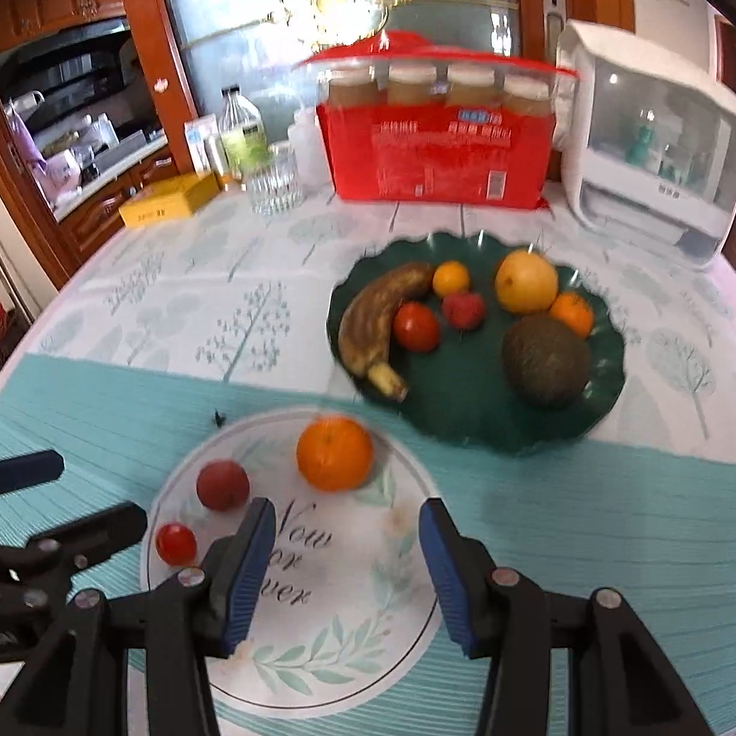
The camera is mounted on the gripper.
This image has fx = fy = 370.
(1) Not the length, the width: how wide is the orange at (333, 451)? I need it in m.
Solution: 0.04
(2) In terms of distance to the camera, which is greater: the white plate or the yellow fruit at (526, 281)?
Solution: yellow fruit
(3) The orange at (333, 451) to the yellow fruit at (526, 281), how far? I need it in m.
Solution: 0.19
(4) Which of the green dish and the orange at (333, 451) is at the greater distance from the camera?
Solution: green dish
